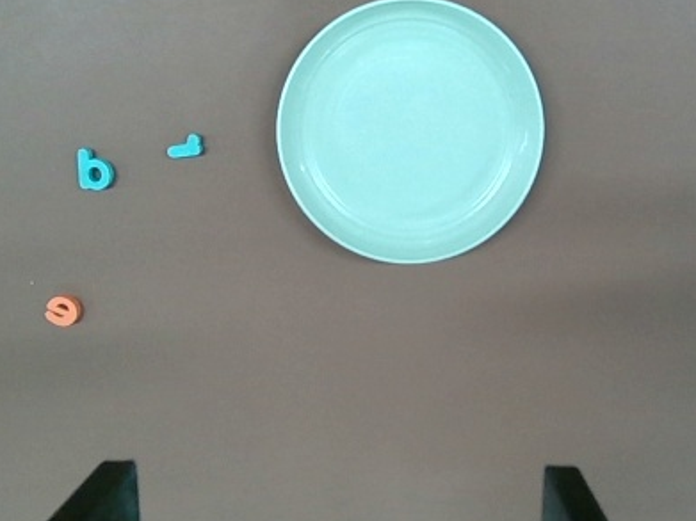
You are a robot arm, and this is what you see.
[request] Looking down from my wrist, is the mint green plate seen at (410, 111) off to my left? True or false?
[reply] False
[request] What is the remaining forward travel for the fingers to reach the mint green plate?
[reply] 14.9 in
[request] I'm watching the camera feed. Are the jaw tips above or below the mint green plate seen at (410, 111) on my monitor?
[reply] Below
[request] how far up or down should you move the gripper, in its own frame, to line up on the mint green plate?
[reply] 4.3 in up
